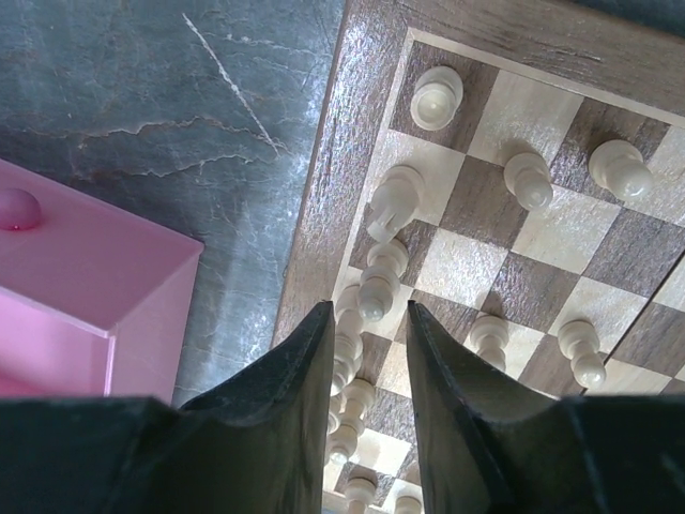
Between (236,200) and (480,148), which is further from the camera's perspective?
(236,200)

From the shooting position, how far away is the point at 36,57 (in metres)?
0.22

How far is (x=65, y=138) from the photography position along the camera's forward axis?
9.16 inches

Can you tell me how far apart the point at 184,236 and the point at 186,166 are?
0.125 feet

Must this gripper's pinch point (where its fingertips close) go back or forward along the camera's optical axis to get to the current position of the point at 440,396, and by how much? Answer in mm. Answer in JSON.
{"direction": "back", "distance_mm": 72}

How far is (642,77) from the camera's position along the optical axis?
139 mm

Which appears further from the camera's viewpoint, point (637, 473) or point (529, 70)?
point (529, 70)

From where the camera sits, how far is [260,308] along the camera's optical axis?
0.837ft

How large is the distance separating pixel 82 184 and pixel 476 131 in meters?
0.20

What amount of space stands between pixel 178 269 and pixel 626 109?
196 mm

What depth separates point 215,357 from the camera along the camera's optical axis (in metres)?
0.28

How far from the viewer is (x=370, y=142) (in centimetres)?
17.1

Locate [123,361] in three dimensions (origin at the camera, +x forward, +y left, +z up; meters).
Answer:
(0.202, 0.093, -0.044)

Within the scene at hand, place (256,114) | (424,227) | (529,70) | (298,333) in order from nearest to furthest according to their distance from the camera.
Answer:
1. (298,333)
2. (529,70)
3. (424,227)
4. (256,114)

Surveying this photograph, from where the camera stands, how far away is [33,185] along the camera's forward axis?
0.24 m

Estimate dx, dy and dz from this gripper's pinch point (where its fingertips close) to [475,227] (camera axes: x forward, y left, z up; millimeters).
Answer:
(27, -43, 29)

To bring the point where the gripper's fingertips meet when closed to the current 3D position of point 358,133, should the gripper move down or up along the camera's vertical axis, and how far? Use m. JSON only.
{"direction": "up", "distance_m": 0.064}

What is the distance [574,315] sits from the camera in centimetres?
18.3

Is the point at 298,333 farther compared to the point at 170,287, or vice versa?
the point at 170,287

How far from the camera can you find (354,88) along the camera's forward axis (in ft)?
0.54

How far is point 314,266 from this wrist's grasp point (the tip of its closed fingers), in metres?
0.06

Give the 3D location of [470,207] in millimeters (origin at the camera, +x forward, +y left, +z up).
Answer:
(173, -49, 19)

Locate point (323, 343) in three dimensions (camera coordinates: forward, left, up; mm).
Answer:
(115, 4, -21)

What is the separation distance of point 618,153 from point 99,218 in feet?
0.75

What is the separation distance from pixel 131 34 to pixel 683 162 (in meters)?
0.22

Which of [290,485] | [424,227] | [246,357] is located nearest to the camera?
[290,485]
